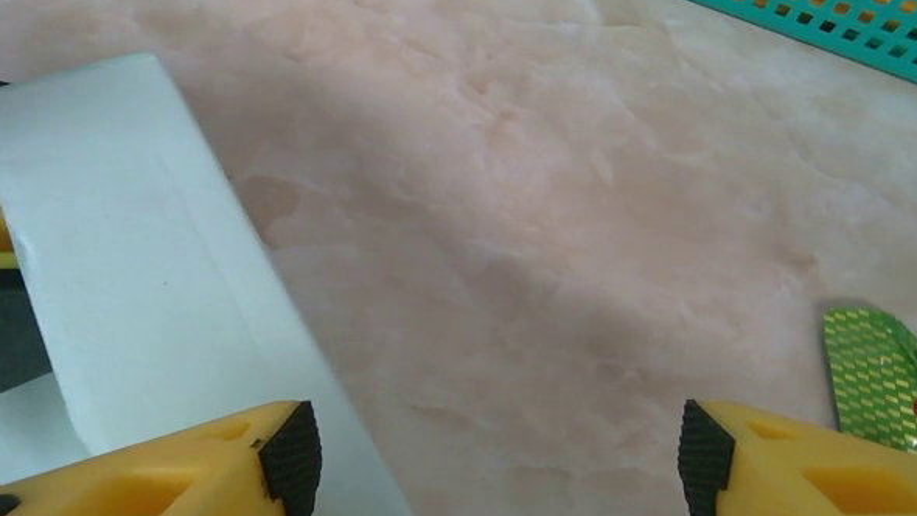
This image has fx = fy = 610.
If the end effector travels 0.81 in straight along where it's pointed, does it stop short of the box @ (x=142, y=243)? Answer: yes
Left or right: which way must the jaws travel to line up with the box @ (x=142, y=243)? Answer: left
